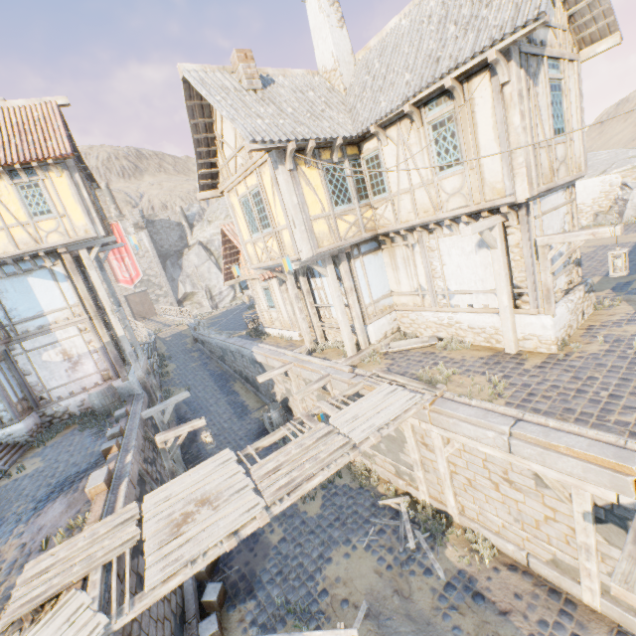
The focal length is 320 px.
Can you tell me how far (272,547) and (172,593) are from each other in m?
2.61

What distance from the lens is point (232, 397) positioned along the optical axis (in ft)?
59.7

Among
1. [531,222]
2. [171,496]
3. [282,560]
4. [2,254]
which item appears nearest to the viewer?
[171,496]

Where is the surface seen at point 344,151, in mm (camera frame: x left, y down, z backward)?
(-811, -5128, -9797)

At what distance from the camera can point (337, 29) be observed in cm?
1081

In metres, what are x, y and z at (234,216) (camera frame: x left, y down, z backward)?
(3.12, -3.78, -11.80)

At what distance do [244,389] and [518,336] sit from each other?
14442mm

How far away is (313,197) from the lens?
9.27m

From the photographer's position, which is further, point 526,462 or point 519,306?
point 519,306

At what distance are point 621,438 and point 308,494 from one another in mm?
8224

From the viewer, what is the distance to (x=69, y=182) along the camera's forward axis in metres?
12.4

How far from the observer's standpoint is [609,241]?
1650 centimetres

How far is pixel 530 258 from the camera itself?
7992mm

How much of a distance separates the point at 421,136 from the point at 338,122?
8.99ft

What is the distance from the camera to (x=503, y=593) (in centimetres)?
647

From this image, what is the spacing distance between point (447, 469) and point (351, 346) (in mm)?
4784

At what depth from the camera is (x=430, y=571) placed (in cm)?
723

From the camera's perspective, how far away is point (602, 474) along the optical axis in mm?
4879

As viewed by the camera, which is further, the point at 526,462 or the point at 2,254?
the point at 2,254

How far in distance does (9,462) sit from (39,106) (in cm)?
1393

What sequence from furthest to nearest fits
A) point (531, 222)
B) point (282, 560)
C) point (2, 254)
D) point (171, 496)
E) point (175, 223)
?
point (175, 223) > point (2, 254) > point (282, 560) > point (531, 222) > point (171, 496)

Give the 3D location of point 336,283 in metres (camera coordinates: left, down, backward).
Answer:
(-0.61, -1.14, -10.61)

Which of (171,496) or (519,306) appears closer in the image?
(171,496)
